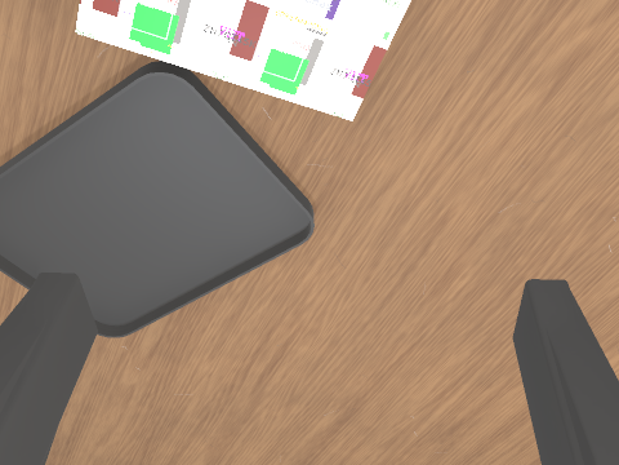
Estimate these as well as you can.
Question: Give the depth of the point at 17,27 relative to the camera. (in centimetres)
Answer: It's 36.7 cm away.

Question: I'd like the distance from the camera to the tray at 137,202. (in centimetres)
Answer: Roughly 44.8 cm.

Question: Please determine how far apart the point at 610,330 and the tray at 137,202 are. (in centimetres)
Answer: ~41.0 cm

